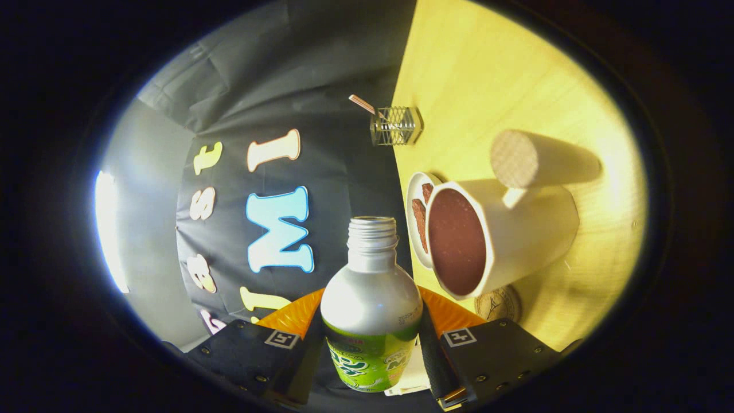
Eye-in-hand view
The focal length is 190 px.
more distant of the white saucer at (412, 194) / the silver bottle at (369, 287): the white saucer
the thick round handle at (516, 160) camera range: 4.4 centimeters
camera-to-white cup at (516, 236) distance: 6.6 centimeters
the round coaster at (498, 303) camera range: 15.0 centimeters
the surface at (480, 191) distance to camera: 7.9 centimeters
